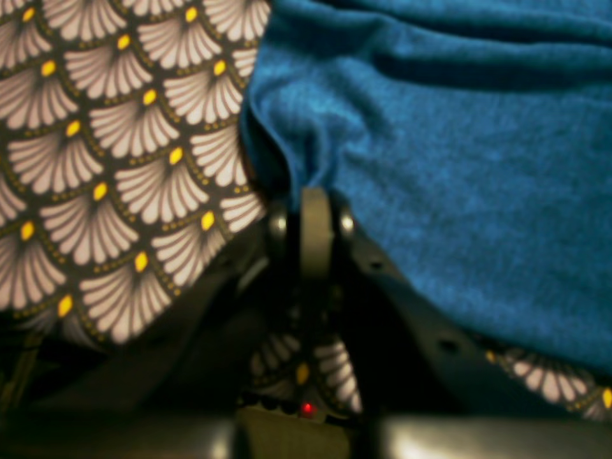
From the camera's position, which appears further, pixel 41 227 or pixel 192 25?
pixel 192 25

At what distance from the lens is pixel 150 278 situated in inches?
4.49

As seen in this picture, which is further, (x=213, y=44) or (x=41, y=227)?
(x=213, y=44)

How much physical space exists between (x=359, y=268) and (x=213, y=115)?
0.277 feet

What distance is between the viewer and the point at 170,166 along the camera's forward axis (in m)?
0.125

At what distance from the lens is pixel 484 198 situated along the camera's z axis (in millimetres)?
119

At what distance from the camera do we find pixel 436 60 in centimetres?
13.0

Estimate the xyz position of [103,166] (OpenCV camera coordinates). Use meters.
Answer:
(-0.072, -0.023, 0.123)

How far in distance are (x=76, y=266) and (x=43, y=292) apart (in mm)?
12

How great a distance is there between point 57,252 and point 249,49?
0.337 ft

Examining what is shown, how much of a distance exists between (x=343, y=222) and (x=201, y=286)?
0.043m

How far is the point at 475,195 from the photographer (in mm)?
119

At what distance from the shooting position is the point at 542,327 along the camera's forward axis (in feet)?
0.356

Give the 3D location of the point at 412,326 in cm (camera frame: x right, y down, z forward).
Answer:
(2.0, 1.8, 6.6)

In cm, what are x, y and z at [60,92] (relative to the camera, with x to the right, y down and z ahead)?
(-9.2, -5.1, 12.8)

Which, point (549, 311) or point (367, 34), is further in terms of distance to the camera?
point (367, 34)

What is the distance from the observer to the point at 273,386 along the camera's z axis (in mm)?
109

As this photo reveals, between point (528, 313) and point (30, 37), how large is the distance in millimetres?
206

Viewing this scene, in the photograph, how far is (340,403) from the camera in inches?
4.26

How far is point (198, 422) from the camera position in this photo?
3.8 centimetres

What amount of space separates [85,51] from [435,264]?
15.2cm
